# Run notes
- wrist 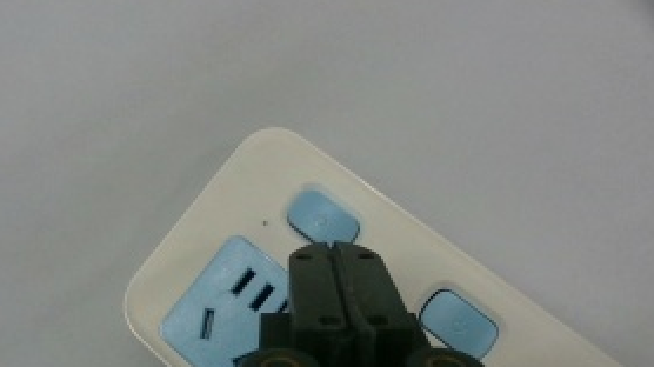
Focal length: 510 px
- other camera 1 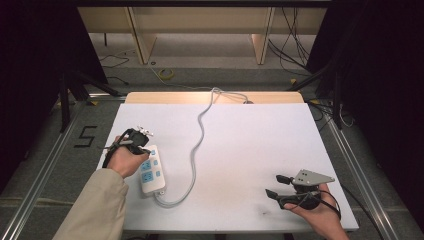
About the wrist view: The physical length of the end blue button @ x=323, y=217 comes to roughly 2 centimetres.
